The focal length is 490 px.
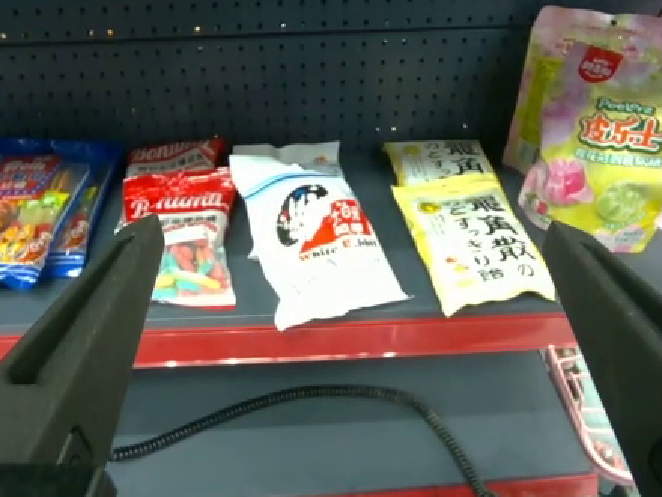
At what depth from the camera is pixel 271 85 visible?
1.915 ft

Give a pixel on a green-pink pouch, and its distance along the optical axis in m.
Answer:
(607, 119), 0.478 m

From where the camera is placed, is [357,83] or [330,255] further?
[357,83]

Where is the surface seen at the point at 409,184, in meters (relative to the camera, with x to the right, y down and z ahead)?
(0.091, -0.074, 0.580)

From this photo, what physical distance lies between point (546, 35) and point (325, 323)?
0.385 m

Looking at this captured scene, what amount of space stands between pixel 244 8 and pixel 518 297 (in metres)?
0.405

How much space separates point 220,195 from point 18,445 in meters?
0.481

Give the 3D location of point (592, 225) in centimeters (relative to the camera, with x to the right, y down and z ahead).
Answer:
(27.2, -2.4, 52.4)

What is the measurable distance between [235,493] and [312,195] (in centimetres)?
47.2

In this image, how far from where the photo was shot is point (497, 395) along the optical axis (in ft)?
2.628

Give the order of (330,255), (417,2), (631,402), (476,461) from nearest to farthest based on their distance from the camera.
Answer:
(631,402), (330,255), (417,2), (476,461)

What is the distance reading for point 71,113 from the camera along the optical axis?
58.8 cm

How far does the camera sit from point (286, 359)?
46.1 cm

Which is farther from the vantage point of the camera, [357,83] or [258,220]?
[357,83]

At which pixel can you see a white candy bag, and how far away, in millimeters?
[321,234], 481 millimeters

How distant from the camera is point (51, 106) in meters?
0.581

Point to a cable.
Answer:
(337,390)

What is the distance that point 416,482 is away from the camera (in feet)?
2.341

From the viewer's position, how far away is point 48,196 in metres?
0.527

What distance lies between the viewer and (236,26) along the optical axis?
0.533m
